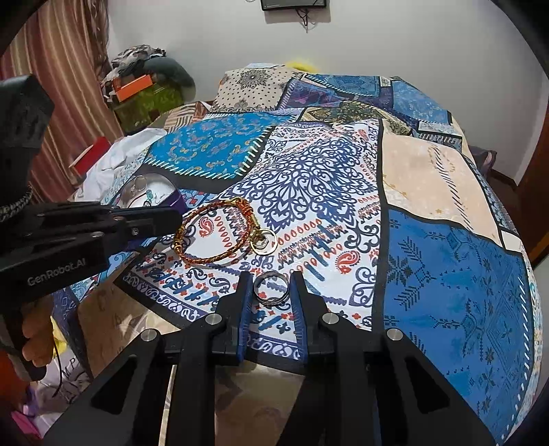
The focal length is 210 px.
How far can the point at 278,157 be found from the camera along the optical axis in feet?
0.793

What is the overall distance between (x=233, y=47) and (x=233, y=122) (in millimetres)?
1305

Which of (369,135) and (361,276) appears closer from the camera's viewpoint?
(361,276)

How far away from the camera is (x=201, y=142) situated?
0.331 meters

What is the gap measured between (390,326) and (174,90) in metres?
1.929

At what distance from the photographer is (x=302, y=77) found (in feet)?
1.863

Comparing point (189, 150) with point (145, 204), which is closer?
point (145, 204)

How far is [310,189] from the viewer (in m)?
0.169

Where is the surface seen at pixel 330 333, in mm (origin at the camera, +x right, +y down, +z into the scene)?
(24, 41, 71)

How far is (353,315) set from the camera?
0.332 feet

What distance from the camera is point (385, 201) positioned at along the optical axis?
15.8cm

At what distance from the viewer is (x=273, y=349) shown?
0.291 feet

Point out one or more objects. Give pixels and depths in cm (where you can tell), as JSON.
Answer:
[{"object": "silver ring", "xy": [270, 286]}, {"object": "bedcover", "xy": [446, 274], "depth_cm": 10.6}, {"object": "red box", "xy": [89, 154]}]

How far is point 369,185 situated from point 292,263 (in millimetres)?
108

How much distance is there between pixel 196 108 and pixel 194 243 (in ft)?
3.434

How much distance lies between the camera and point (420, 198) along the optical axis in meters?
0.169

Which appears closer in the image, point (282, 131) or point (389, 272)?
point (389, 272)

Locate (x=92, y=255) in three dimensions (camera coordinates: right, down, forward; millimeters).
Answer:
(-81, 13, 74)
